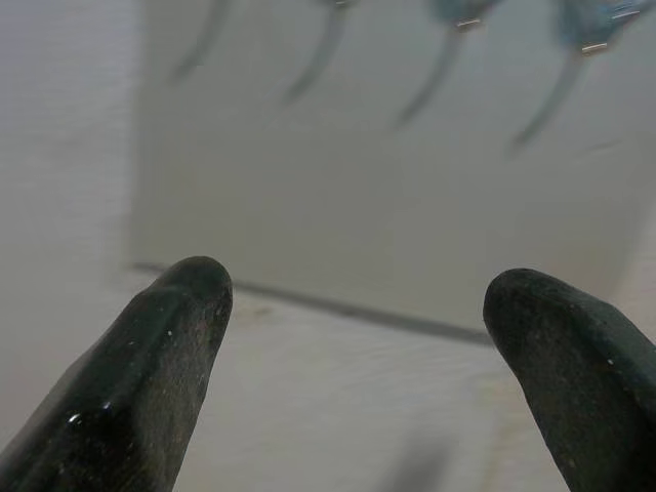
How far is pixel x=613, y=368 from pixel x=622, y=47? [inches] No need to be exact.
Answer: 8
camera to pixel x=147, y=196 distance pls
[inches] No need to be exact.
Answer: 10
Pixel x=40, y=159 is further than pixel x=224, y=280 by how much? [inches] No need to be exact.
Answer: 6
